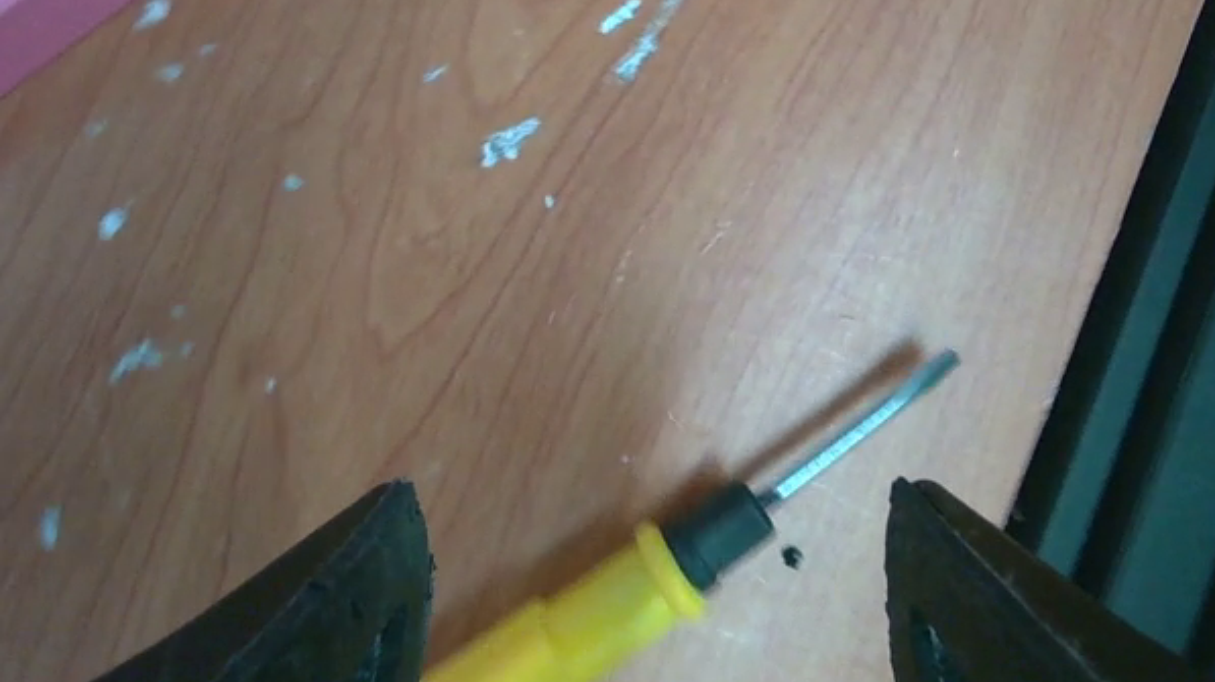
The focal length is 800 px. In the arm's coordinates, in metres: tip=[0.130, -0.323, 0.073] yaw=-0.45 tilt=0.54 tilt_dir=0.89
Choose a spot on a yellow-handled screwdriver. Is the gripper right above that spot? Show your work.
Yellow-handled screwdriver: pixel (611, 607)
Spot straight below the gripper: (613, 448)
Gap right in the image ≈ -0.001 m
Gap up in the image ≈ -0.028 m
Image right, in the arm's axes = (cos(yaw), sin(yaw)) = (cos(-0.45), sin(-0.45)) = (0.900, -0.435)
Image up, in the arm's axes = (-sin(yaw), cos(yaw)) = (0.435, 0.900)
Move = gap right × image right + gap up × image up = -0.001 × (0.900, -0.435) + (-0.028) × (0.435, 0.900) = (-0.013, -0.025) m
New position = tip + move = (0.130, -0.323) + (-0.013, -0.025) = (0.117, -0.348) m
Distance to move = √((-0.013)² + (-0.025)²) = 0.028 m
Lined up (within 0.02 m)? 0.028 ≥ 0.02, so no
